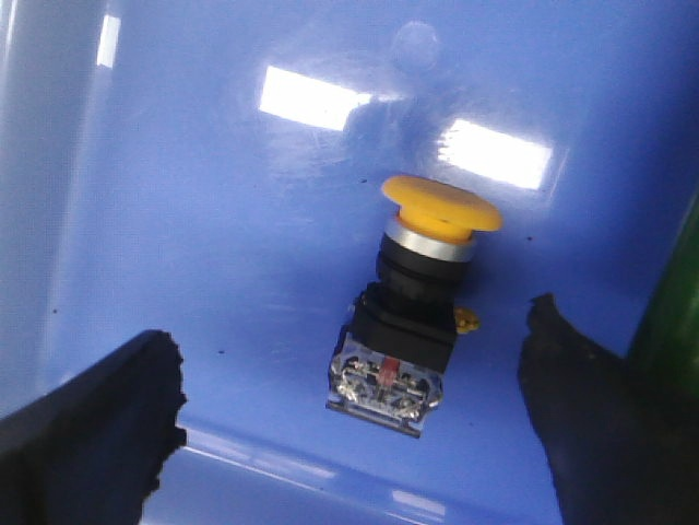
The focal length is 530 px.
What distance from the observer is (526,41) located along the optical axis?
178 mm

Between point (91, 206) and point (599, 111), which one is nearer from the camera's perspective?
point (599, 111)

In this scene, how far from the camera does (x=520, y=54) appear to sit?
178mm

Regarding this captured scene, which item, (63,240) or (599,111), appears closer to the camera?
(599,111)

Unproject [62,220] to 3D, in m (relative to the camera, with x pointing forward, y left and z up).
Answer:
(0.200, 0.106, 0.007)

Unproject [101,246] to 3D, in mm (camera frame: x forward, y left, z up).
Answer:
(206, 95, -3)

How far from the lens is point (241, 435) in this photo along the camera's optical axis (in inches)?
8.49

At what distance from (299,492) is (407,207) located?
12.8 centimetres

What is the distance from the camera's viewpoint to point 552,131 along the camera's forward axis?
0.182 meters

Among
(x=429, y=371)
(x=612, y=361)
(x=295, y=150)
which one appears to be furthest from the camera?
(x=295, y=150)

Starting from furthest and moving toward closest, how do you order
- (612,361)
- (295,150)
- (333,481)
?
(333,481) → (295,150) → (612,361)

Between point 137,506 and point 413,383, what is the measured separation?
94 millimetres

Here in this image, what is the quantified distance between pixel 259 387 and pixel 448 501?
0.284 feet

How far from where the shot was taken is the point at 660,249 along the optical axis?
0.604 feet

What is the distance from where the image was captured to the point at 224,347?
0.685 feet

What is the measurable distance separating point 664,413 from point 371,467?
155mm

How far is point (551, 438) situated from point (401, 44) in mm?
132

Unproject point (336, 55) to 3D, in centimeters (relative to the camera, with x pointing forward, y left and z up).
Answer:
(18.5, 0.5, 6.3)

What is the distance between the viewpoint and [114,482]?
0.294 feet

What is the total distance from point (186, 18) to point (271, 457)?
16.9 centimetres

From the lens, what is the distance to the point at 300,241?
198 millimetres

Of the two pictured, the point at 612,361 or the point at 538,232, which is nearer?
the point at 612,361

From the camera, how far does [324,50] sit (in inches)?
7.28
